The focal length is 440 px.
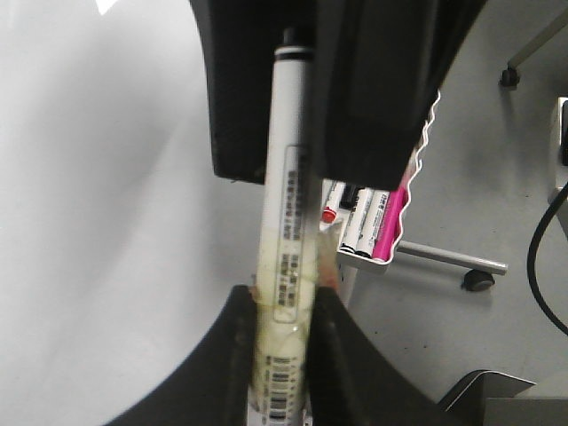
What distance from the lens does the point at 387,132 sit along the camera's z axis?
9.1 cm

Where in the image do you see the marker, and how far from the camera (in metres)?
[288,204], 0.102 metres

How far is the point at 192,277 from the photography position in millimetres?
256

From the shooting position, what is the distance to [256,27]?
13.9 centimetres

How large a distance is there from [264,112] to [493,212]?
1.148 m

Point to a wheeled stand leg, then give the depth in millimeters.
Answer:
(479, 280), 1056 millimeters

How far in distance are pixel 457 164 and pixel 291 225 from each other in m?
1.243

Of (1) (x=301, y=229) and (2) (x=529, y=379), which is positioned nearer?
(1) (x=301, y=229)

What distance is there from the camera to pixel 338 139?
0.309 ft

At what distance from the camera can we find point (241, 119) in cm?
16.2

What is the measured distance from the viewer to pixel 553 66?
1.374m

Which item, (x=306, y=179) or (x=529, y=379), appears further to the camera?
(x=529, y=379)

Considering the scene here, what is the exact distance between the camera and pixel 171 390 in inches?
2.72

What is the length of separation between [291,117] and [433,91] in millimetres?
32

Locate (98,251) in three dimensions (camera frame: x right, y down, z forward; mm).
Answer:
(-113, 34, 266)

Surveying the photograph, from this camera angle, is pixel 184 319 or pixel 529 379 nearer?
pixel 184 319

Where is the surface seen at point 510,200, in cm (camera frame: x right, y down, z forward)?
(60.1, 1.3, 117.3)

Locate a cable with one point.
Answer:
(532, 258)

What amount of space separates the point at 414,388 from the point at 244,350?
0.031 m

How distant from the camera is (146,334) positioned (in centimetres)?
24.4
